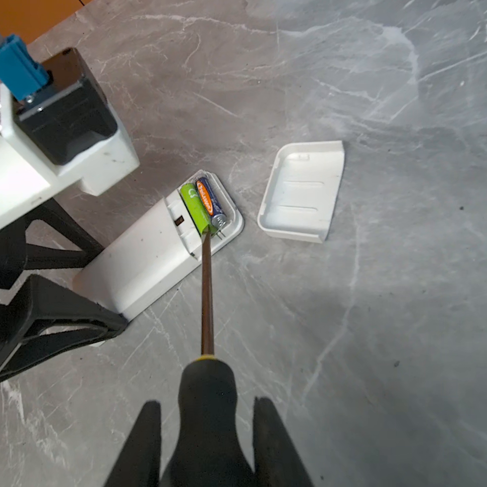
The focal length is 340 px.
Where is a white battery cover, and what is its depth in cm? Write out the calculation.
Pixel: (303, 191)
Edge pixels: (268, 180), (337, 196)
Size in the image = √((337 − 268)² + (196 − 180)²) = 71 px
Physical size ≈ 4.0 cm
Depth = focal length × physical size ÷ size in the image = 340 × 4.0 ÷ 71 = 19.2 cm
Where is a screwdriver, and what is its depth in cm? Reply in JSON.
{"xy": [207, 297], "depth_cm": 14.0}
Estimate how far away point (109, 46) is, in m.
0.435
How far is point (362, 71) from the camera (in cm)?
21.4
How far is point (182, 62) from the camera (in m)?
0.326
